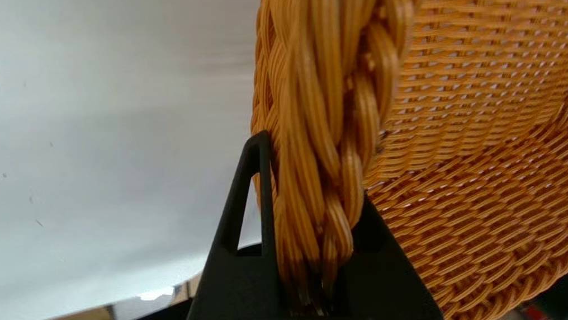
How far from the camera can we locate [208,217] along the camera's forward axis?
0.238 meters

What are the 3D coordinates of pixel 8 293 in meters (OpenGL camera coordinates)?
(-0.165, -0.080, -0.206)

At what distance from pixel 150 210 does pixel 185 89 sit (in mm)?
80

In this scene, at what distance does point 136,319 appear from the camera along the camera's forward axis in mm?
258

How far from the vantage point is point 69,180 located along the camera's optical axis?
0.187 metres

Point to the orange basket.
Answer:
(490, 121)

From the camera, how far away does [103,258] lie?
8.70 inches

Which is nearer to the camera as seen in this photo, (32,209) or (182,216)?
(32,209)

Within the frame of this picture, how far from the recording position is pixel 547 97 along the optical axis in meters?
0.235

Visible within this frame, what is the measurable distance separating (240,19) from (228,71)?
2.7 centimetres

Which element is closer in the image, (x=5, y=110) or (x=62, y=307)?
(x=5, y=110)

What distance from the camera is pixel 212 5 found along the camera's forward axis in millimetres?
174

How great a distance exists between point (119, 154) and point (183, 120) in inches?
1.54

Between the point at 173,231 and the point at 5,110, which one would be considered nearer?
the point at 5,110

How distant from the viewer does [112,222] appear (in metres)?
0.211

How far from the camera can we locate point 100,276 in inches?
8.92

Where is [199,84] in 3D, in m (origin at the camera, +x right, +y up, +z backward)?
(-0.046, 0.040, -0.191)
